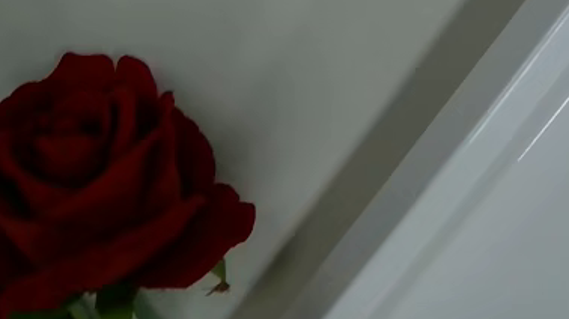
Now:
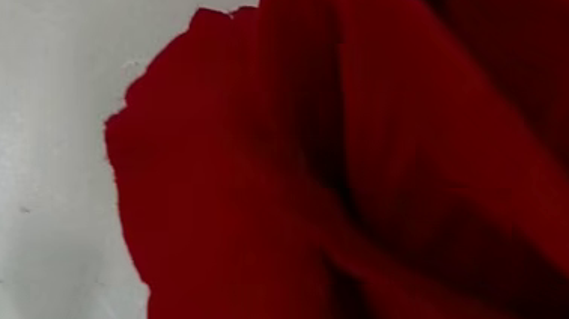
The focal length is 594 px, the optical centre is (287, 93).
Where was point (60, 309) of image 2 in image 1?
out of view
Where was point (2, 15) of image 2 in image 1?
out of view
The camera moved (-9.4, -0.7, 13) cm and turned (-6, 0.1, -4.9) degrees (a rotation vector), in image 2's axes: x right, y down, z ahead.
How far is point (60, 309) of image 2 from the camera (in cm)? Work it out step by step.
Same point in image 1: out of view, so can't triangulate
Estimated depth ≈ 10.5 cm
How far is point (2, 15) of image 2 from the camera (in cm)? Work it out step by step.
Same point in image 1: out of view, so can't triangulate
Estimated depth ≈ 8.7 cm
